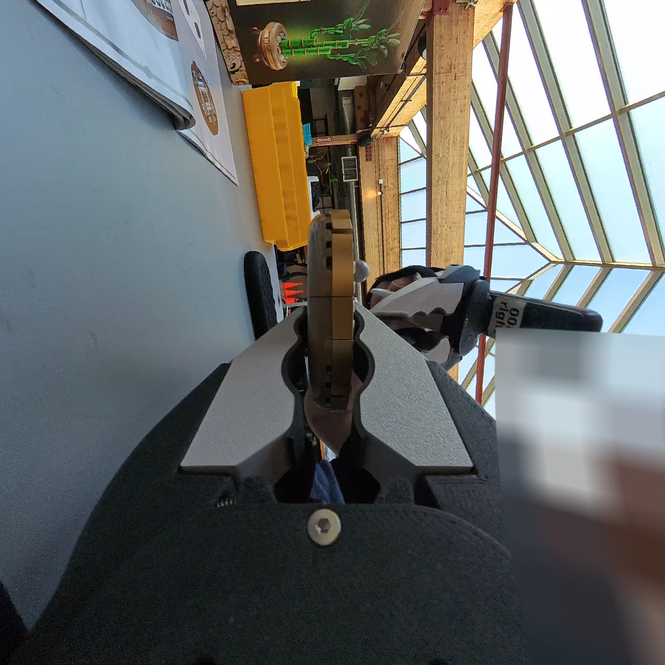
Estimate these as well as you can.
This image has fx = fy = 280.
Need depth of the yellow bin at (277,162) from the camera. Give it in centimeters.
54.0 cm
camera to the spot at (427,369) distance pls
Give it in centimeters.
9.1 cm
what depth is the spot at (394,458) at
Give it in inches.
2.6 in
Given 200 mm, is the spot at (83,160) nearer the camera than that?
Yes
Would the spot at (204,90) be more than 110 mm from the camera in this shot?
Yes
